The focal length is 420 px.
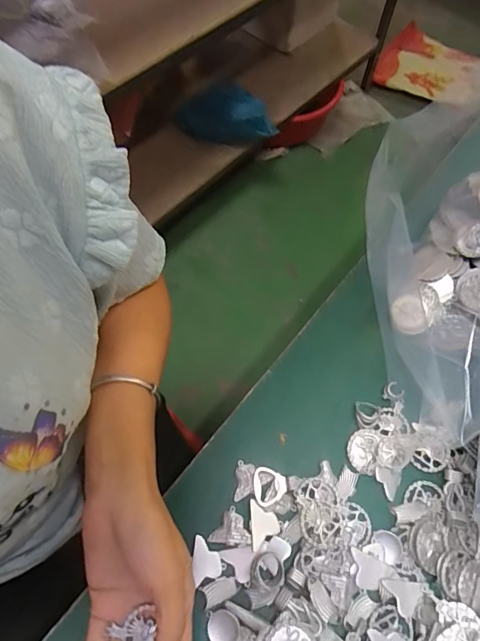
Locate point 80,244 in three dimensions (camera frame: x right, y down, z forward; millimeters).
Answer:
(-97, -46, 257)

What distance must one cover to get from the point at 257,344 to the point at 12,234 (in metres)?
0.973

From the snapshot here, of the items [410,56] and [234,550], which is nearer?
[234,550]

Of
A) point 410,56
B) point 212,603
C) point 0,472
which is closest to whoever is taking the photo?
point 0,472

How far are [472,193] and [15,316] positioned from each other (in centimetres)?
42.1

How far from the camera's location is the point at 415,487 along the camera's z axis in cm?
35.5

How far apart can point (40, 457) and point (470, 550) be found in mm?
325

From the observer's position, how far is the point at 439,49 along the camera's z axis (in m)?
1.581

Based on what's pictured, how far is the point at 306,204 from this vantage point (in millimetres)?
1383

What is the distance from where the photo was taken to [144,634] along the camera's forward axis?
27.0 centimetres

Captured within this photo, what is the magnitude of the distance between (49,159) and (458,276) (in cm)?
38.9

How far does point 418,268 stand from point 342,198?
1.021 m

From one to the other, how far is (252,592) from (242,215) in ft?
3.844

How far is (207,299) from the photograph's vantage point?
49.12 inches

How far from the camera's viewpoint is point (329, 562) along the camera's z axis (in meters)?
0.321

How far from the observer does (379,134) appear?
153.7 centimetres

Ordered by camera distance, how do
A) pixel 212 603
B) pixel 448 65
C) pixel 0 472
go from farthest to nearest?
pixel 448 65, pixel 212 603, pixel 0 472

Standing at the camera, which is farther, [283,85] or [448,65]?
[448,65]

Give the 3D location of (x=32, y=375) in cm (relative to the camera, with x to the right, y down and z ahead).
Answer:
(-11.6, 3.1, 23.7)

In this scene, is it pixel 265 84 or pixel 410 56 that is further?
pixel 410 56

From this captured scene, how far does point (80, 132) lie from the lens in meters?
0.238

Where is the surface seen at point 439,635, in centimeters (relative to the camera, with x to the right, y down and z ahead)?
(14.0, 22.0, 29.6)

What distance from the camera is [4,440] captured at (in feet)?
0.756
